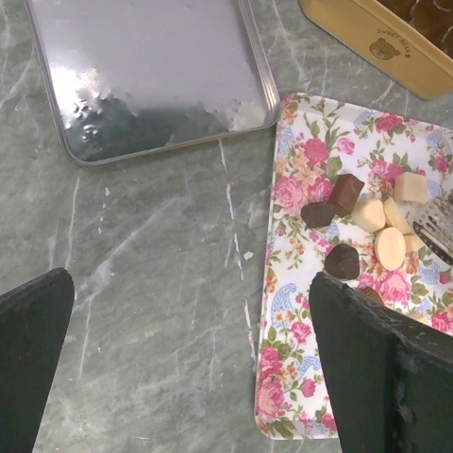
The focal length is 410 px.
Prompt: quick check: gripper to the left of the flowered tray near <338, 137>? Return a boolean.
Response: True

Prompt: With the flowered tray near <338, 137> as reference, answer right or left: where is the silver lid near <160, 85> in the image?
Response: left

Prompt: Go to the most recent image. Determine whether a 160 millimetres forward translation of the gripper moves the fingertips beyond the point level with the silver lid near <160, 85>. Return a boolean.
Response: False

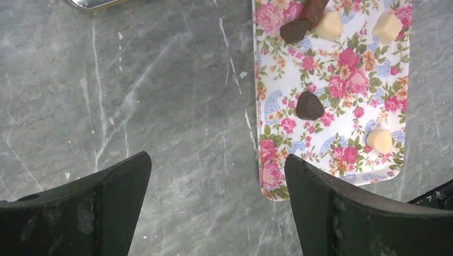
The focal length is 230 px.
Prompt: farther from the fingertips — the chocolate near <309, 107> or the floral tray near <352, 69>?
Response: floral tray

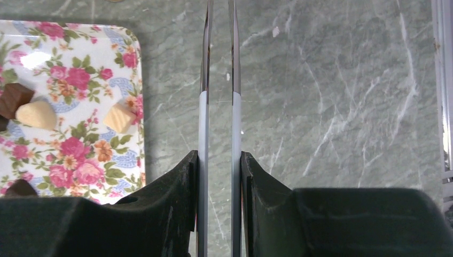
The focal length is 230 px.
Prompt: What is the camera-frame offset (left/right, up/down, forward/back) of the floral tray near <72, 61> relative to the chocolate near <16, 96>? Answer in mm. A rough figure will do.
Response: 50 right; 41 up; 13 forward

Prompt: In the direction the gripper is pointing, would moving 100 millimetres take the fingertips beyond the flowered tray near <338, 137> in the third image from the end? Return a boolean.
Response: False

